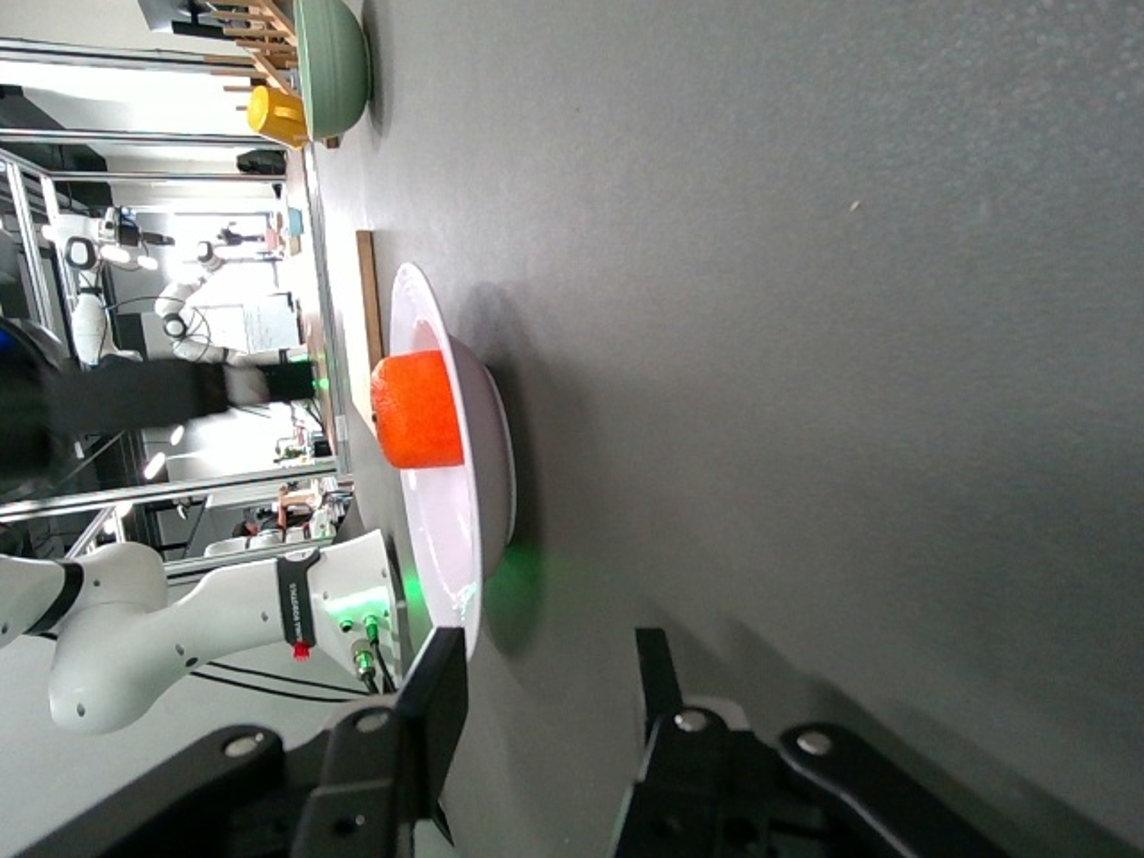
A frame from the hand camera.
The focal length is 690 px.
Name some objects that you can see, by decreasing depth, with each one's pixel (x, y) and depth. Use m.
1. yellow mug: [277, 115]; 0.976 m
2. wooden board: [365, 238]; 0.758 m
3. green bowl: [335, 75]; 0.608 m
4. orange sponge: [412, 394]; 0.345 m

